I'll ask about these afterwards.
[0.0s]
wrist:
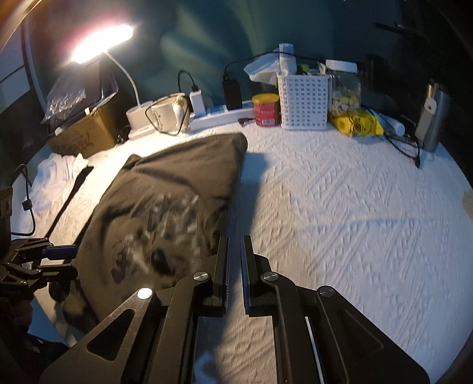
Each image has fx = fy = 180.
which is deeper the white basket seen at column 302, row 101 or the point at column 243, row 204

the white basket seen at column 302, row 101

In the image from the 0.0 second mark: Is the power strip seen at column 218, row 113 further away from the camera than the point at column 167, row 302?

yes

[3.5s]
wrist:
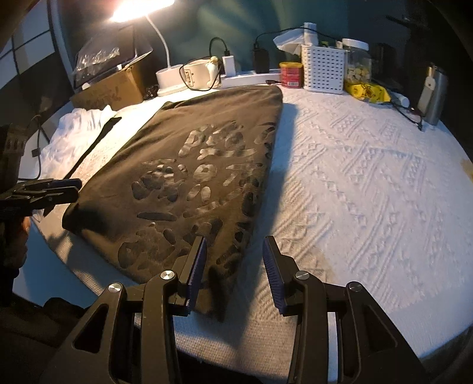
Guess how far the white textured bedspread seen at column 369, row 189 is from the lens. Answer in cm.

~16.1 centimetres

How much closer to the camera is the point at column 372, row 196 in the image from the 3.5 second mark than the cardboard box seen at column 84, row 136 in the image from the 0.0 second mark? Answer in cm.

23.1 centimetres

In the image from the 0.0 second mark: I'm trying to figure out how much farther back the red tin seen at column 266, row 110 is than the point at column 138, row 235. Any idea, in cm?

~15.1 centimetres

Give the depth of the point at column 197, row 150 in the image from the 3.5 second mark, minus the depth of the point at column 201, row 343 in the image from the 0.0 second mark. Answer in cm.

8.8 centimetres

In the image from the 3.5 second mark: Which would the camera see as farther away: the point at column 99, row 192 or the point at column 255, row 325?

the point at column 99, row 192

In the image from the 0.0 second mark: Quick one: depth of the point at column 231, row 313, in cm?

~14.1 centimetres

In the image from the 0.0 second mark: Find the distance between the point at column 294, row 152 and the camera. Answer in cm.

~29.0 centimetres

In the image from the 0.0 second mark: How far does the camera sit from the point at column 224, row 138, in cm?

~28.4 centimetres

